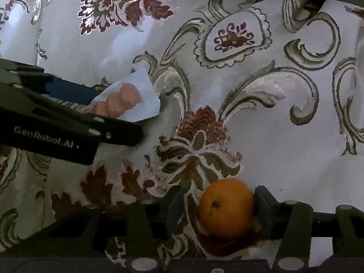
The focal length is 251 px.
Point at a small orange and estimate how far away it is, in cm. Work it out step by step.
Position in the image: (226, 208)
Edges: (197, 208), (254, 208)
Apparent size = 254 − 197 = 57 px
Real size ≈ 3.1 cm
Depth = focal length × real size / apparent size = 251 × 3.1 / 57 = 13.7 cm
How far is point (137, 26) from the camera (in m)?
0.254
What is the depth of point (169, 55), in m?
0.243
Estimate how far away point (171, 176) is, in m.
0.182
